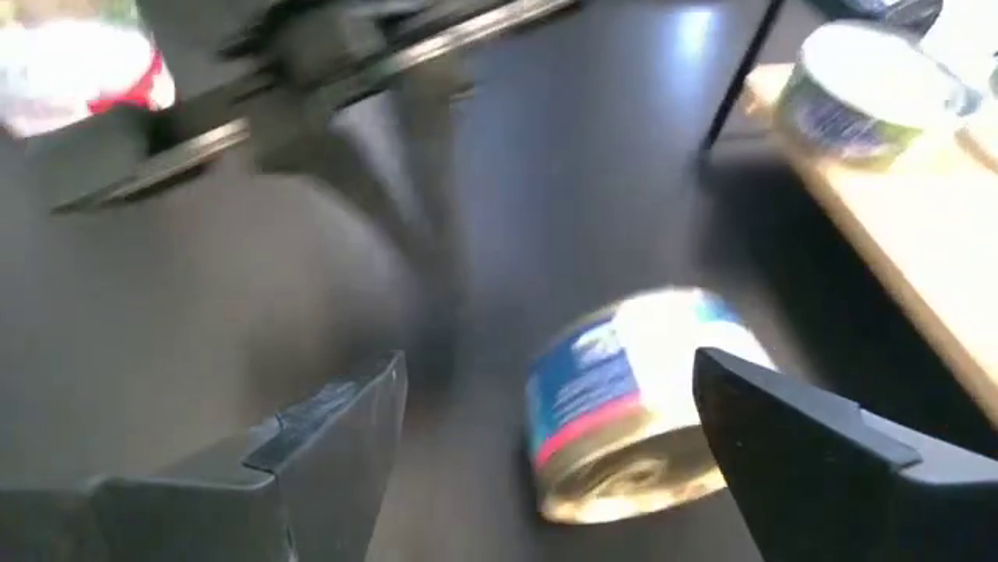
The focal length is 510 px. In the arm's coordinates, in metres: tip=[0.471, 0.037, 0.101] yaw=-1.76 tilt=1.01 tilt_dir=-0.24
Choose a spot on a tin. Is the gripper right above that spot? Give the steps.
Tin: pixel (640, 414)
Spot straight below the gripper: (528, 458)
Gap right in the picture ≈ 0.028 m
Gap up in the picture ≈ 0.003 m
Picture right, in the arm's axes = (cos(yaw), sin(yaw)) = (cos(-1.76), sin(-1.76)) = (-0.188, -0.982)
Picture up, in the arm's axes = (-sin(yaw), cos(yaw)) = (0.982, -0.188)
Move = gap right × picture right + gap up × picture up = 0.028 × (-0.188, -0.982) + 0.003 × (0.982, -0.188) = (-0.002, -0.028) m
Goal = tip + move = (0.471, 0.037) + (-0.002, -0.028) = (0.469, 0.009) m
Distance to move = √((-0.002)² + (-0.028)²) = 0.028 m
Lined up (within 0.02 m)? 0.028 ≥ 0.02, so no
